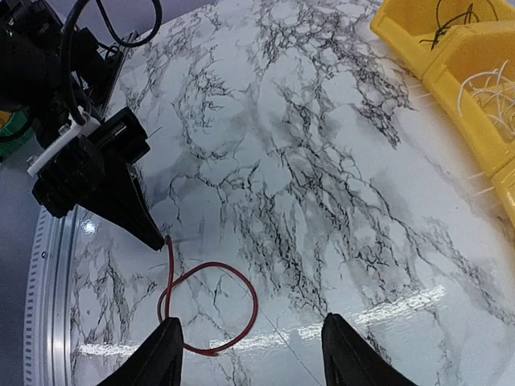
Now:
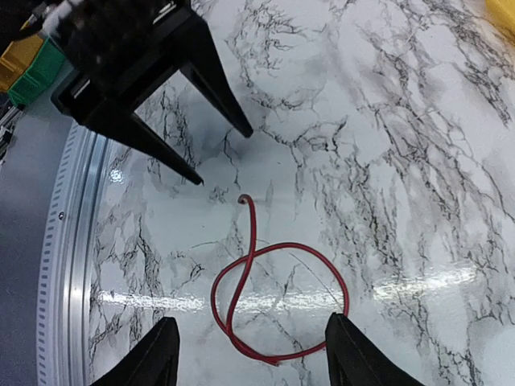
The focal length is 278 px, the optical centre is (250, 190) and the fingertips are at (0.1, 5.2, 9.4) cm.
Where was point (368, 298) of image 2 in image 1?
[277, 295]
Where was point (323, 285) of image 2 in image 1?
[242, 288]
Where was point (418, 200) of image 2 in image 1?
[313, 218]
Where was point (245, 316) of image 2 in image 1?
[187, 317]
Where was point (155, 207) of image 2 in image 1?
[120, 242]
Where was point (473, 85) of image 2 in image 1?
[367, 119]
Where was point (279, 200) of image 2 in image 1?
[209, 229]
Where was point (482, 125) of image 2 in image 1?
[372, 151]
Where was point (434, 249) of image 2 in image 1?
[327, 253]
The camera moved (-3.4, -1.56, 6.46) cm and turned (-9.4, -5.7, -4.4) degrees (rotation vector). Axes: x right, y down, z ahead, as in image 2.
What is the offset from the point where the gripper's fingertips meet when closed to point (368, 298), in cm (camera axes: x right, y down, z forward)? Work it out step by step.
In image 1: (277, 295)
Lens distortion: too large to triangulate
Estimated depth ≈ 14.8 cm
Right of the camera ≈ 7.1 cm
Down from the camera ≈ 6.5 cm
Offset = (right, down, depth) - fingertips = (7.1, 6.5, 14.8) - (0.1, 5.2, 9.4) = (7.0, 1.3, 5.4) cm
Between the fingers? no
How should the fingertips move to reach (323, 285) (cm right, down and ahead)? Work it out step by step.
In image 1: (242, 288)
Lens distortion: too large to triangulate
Estimated depth ≈ 16.1 cm
Right of the camera ≈ 4.5 cm
Down from the camera ≈ 5.9 cm
Offset = (right, down, depth) - fingertips = (4.5, 5.9, 16.1) - (0.1, 5.2, 9.4) = (4.4, 0.7, 6.7) cm
Between the fingers? no
